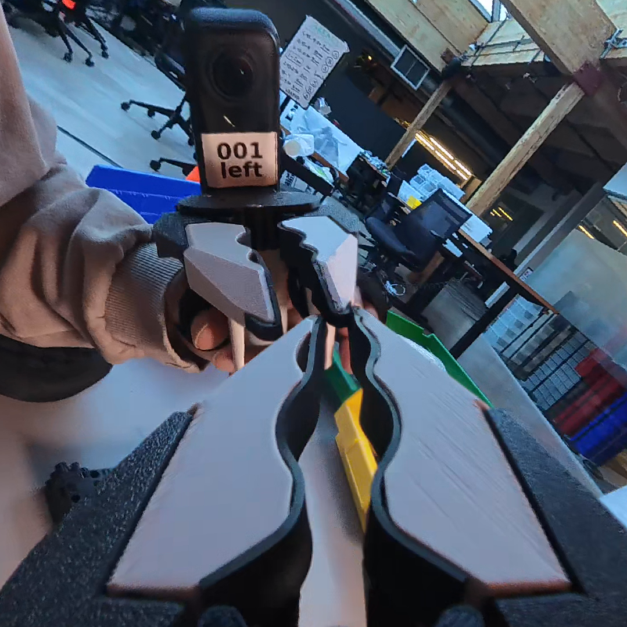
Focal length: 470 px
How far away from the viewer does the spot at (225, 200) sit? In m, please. About 0.249 meters.
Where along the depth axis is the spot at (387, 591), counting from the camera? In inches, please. The camera is 2.8 inches from the spot at (387, 591).
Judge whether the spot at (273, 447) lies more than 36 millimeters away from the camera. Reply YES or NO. YES
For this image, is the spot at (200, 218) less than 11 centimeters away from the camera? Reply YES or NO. NO
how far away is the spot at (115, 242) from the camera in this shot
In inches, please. It's about 12.6 inches away.
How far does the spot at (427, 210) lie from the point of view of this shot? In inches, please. Roughly 165.6 inches.
